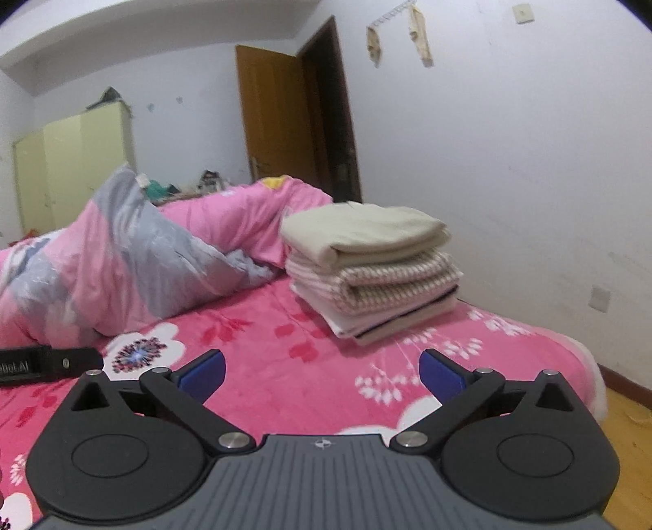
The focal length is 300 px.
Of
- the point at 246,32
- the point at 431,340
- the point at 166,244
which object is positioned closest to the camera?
the point at 431,340

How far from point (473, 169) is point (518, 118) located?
33.5 cm

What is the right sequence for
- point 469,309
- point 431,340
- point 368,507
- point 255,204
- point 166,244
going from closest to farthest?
point 368,507
point 431,340
point 469,309
point 166,244
point 255,204

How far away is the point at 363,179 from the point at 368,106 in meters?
0.534

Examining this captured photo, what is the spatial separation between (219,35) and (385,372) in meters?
3.005

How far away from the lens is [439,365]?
113 millimetres

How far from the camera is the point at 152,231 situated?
655 mm

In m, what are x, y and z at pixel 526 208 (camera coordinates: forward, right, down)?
(0.969, 0.783, -0.281)

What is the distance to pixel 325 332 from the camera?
21.76 inches

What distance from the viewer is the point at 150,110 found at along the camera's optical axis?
199.8 cm

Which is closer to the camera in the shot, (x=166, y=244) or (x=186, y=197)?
(x=166, y=244)

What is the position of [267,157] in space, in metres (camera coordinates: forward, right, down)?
(2.222, -0.441, -0.967)

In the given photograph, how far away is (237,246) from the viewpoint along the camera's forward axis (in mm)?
803

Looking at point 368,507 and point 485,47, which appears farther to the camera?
point 485,47

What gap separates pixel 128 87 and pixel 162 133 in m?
0.598

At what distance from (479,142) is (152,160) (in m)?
2.393

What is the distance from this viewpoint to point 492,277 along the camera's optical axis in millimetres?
1242

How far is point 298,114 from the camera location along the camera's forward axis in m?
2.344

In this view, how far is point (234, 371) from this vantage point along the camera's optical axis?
467 millimetres

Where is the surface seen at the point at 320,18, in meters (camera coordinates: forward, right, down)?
(1.751, -0.029, -2.076)

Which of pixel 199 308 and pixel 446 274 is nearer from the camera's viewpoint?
pixel 446 274

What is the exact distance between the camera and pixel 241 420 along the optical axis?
0.353 metres

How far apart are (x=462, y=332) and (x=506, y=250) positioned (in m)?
0.876
